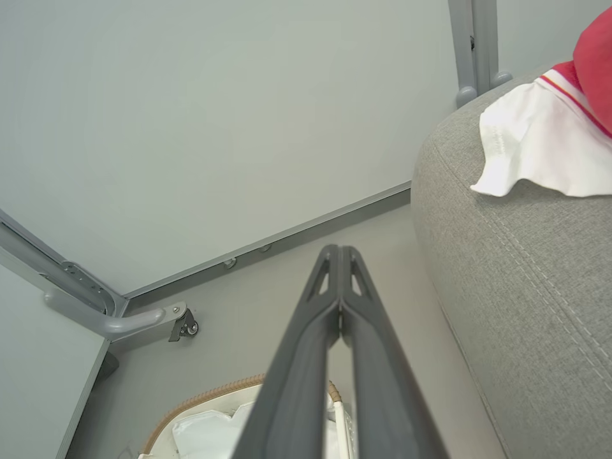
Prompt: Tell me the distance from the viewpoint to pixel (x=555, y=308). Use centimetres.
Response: 17.4 cm

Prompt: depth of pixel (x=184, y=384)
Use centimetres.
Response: 67.1 cm

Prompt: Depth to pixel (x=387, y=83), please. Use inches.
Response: 22.1 in

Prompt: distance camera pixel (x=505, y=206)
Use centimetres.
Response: 22.7 cm

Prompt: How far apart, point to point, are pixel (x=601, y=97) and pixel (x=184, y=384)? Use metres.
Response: 0.781 m

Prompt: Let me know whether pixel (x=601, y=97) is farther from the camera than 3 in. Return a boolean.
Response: true

